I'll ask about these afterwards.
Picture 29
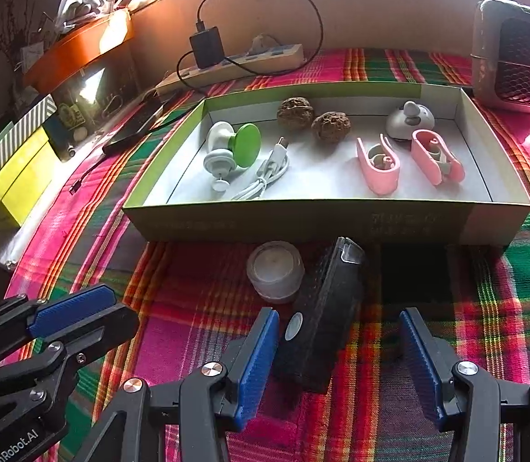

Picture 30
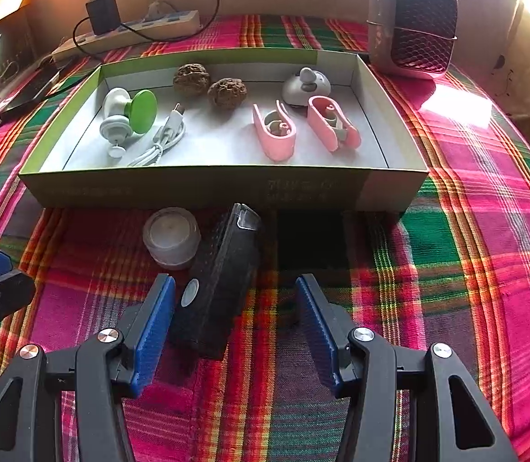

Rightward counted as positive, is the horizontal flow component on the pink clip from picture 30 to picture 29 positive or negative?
Positive.
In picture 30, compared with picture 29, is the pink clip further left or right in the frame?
Left.
